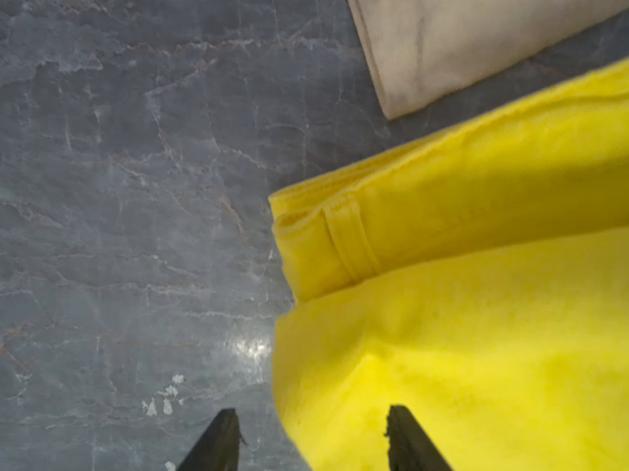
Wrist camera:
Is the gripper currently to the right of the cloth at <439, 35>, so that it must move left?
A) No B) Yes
A)
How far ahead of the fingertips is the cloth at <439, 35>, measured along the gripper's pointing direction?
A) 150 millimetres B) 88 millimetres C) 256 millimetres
B)
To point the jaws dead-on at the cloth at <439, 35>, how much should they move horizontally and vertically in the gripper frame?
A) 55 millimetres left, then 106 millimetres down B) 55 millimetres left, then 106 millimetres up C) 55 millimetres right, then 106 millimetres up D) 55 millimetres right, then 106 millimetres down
C)
